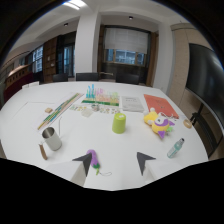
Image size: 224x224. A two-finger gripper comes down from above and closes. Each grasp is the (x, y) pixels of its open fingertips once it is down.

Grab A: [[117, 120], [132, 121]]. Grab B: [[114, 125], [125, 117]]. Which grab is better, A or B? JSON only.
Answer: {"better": "B", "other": "finger_hits_object"}

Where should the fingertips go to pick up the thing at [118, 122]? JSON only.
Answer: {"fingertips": [[111, 119], [127, 122]]}

